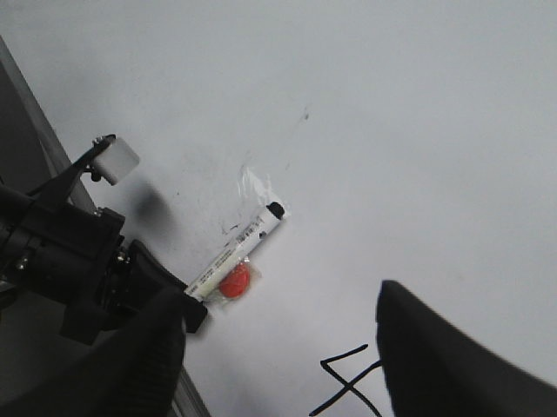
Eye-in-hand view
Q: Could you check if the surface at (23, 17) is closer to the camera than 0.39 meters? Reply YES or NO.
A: NO
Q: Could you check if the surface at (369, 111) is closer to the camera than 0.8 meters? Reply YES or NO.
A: YES
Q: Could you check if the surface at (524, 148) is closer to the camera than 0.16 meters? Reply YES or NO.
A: NO
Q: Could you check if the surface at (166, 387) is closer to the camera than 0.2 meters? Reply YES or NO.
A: YES
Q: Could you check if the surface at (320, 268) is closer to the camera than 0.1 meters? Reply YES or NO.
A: NO
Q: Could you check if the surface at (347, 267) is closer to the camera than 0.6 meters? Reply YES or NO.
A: YES
